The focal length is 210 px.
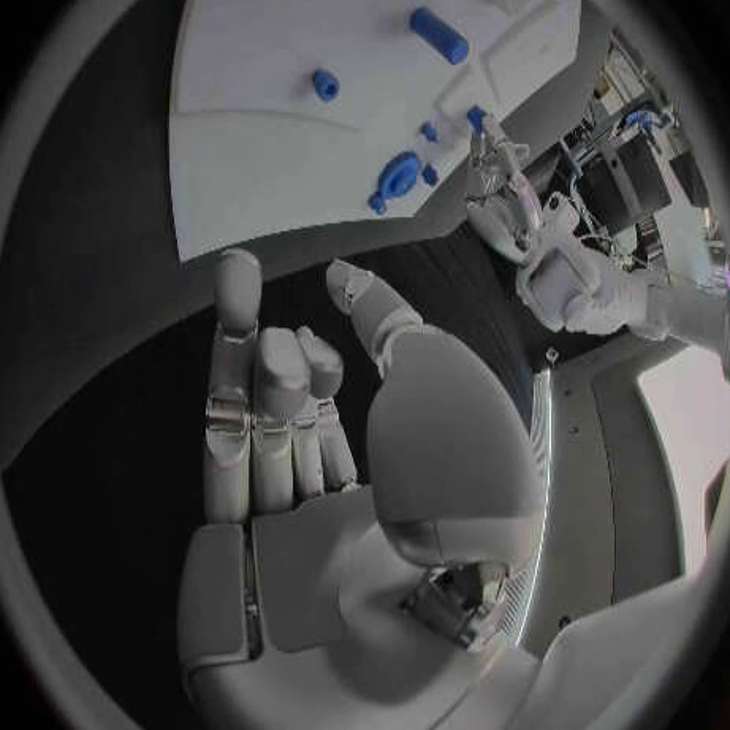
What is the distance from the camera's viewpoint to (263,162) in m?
0.12

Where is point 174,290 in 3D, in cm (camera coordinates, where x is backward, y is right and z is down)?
(-15.9, -19.2, -6.1)

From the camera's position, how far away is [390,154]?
18.9 centimetres

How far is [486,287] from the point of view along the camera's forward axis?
1.96 m

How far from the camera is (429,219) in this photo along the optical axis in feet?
1.57

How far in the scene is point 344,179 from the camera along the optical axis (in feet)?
0.62

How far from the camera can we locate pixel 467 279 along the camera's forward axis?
1.72 metres

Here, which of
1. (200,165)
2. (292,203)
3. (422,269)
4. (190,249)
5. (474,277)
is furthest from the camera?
(474,277)

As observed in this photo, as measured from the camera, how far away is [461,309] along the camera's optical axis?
1.56 metres

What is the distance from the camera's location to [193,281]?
0.17 metres

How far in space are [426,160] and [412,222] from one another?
205 millimetres

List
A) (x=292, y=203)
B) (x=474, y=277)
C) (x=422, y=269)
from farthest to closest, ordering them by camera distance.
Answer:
(x=474, y=277) → (x=422, y=269) → (x=292, y=203)

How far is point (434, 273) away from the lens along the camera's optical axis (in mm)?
1434

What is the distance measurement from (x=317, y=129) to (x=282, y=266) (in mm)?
177

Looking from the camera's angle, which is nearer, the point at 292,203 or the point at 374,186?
the point at 292,203

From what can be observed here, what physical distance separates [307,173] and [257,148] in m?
0.06

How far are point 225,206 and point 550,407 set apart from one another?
3059 millimetres

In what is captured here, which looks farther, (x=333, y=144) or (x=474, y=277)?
(x=474, y=277)

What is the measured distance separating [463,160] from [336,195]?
10.08 inches

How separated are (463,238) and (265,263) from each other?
215.8 cm

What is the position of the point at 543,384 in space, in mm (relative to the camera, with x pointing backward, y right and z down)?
(-2149, 2276, 192)

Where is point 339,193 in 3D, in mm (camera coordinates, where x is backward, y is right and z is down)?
(-207, -27, -153)

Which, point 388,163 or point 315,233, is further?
point 315,233
